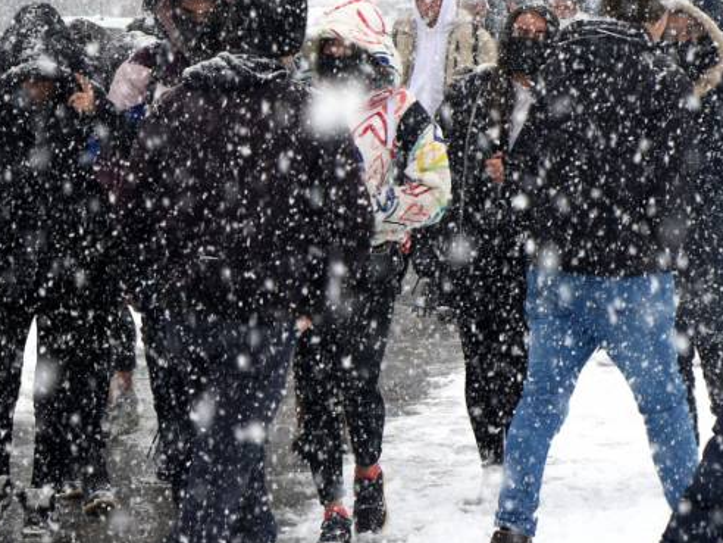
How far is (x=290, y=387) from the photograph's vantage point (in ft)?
34.1

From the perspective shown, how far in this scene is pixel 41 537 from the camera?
6.96 m

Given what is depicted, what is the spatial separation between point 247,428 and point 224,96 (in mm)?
963

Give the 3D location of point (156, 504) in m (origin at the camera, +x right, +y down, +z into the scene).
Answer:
(-0.83, 0.94, 7.66)

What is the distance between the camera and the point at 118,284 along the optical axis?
23.7ft

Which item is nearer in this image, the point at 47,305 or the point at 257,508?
the point at 257,508

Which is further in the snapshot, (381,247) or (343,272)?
(381,247)

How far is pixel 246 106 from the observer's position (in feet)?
18.0

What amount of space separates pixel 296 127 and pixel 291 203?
0.22 meters

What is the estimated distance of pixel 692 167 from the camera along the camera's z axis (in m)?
6.15

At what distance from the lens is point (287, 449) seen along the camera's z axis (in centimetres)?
871

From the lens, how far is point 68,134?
687 centimetres

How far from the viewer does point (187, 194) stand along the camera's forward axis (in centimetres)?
549

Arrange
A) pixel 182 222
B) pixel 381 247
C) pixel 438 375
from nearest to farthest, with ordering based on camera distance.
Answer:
pixel 182 222, pixel 381 247, pixel 438 375

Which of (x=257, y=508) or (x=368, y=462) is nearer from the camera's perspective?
(x=257, y=508)

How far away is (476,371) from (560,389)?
125 centimetres

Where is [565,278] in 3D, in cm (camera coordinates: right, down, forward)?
(64, 2, 609)

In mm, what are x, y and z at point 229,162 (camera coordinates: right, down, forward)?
(-377, -312, 5465)

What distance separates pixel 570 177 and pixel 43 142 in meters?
1.98

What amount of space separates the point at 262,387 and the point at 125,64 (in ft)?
6.65

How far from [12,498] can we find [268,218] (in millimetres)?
2586

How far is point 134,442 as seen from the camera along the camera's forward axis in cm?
891

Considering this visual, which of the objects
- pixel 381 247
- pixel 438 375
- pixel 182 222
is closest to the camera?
pixel 182 222
